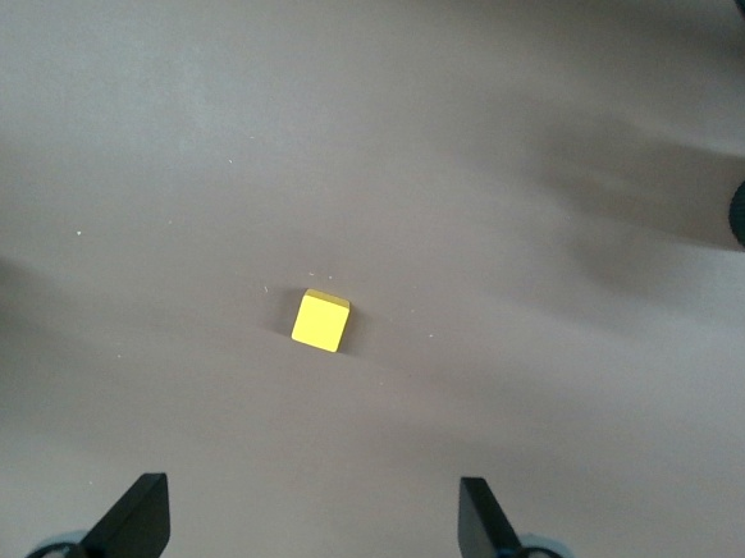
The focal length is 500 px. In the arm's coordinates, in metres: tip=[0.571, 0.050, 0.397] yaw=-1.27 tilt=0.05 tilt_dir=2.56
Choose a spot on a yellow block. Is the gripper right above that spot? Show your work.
Yellow block: pixel (324, 312)
Spot straight below the gripper: (352, 308)
Offset right in the image ≈ -0.028 m
Offset up in the image ≈ 0.004 m
Image right, in the arm's axes = (cos(yaw), sin(yaw)) = (cos(-1.27), sin(-1.27)) = (0.296, -0.955)
Image up, in the arm's axes = (-sin(yaw), cos(yaw)) = (0.955, 0.296)
Move = offset right * image right + offset up * image up = -0.028 * (0.296, -0.955) + 0.004 * (0.955, 0.296) = (-0.004, 0.028) m
New position = tip + move = (0.571, 0.050) + (-0.004, 0.028) = (0.567, 0.078) m
Distance to move = sqrt((-0.004)^2 + 0.028^2) = 0.028 m
Lined up (within 0.02 m)? 0.028 >= 0.02, so no
